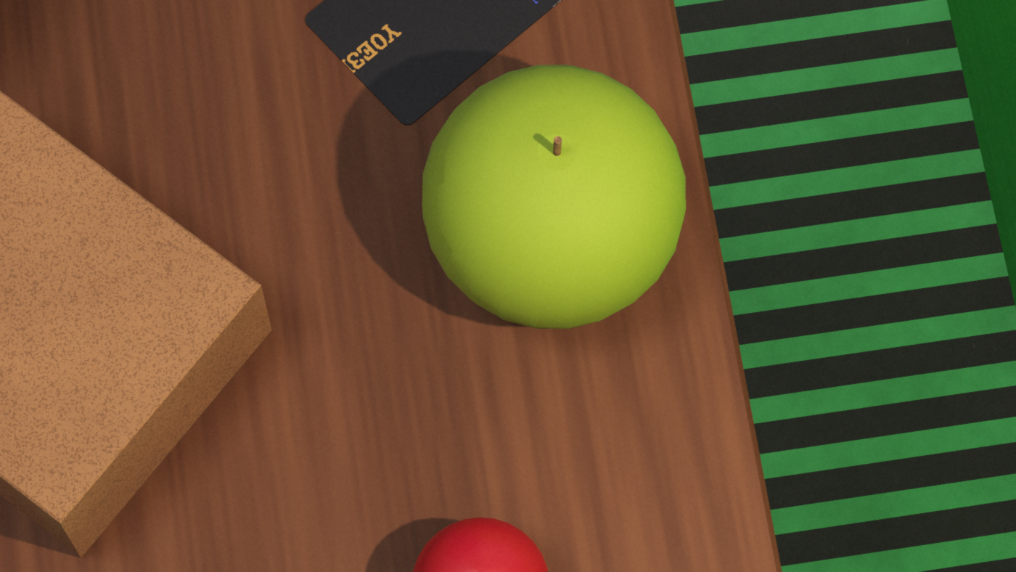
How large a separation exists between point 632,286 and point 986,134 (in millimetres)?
894

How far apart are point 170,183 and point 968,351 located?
0.87m

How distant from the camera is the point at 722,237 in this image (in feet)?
5.60

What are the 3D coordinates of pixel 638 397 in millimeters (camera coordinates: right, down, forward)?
(43, 36, 893)

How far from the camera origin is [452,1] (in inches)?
36.86

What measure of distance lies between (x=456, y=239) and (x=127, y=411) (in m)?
0.11

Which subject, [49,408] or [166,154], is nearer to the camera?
[49,408]

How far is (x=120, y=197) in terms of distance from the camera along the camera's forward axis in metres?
0.86

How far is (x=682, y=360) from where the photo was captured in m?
0.90

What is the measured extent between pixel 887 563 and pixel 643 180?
33.19 inches

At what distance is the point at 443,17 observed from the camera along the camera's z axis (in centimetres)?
93.4

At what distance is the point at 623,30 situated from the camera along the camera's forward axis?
934 millimetres

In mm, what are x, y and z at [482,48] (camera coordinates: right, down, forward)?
(-9, -81, 931)

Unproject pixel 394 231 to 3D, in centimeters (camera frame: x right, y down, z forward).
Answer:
(-3.8, -1.8, 91.0)

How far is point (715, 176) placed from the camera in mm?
1719

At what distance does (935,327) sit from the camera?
5.538ft

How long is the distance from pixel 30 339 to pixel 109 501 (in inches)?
2.27

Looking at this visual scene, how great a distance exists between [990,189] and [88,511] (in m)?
0.98

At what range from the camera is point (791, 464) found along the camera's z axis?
165.9 cm

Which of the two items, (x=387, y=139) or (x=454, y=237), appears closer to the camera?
(x=454, y=237)

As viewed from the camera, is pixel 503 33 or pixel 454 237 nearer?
pixel 454 237
